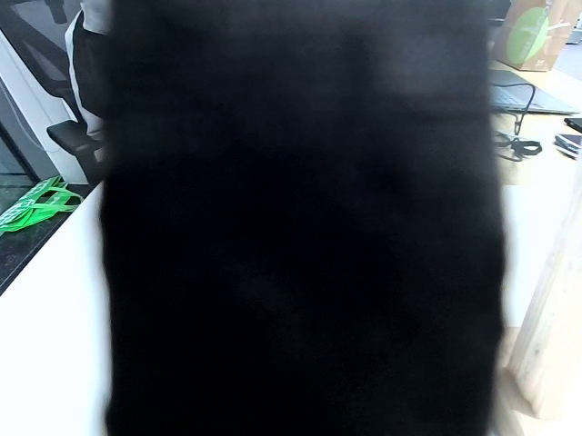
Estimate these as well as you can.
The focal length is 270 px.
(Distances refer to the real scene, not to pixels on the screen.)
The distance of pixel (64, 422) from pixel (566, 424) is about 36 cm.
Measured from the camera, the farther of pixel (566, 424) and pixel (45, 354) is pixel (45, 354).
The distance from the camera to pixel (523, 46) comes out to 91 cm.
